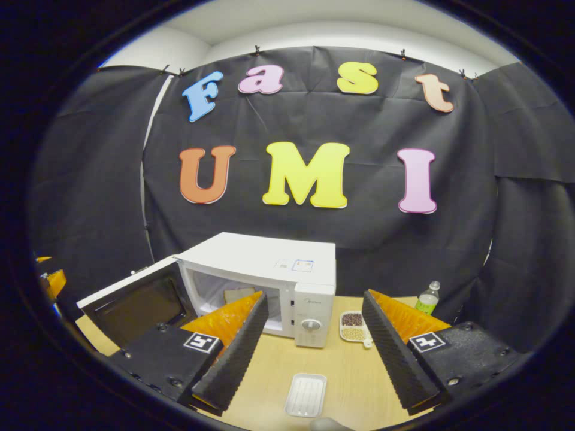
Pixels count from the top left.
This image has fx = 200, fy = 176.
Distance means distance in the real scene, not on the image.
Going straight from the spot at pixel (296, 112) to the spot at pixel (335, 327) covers 0.943 metres.
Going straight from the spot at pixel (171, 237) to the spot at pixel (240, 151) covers 0.659 metres.
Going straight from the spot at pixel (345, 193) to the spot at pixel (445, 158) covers 0.503 metres.
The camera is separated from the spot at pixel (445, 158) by 0.577 metres.
